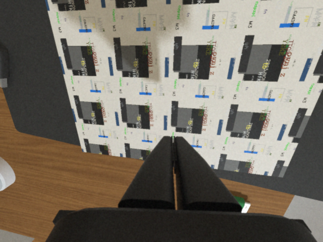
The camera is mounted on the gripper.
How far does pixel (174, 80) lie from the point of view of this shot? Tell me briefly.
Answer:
Estimated at 6.5 inches.
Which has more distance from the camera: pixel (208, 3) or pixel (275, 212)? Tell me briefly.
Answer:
Pixel (275, 212).
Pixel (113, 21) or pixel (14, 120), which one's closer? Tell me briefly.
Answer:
That would be pixel (113, 21).
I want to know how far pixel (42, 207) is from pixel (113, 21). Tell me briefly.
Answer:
16.5 inches
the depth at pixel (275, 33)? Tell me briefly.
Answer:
Pixel (275, 33) sits about 5.2 inches away.
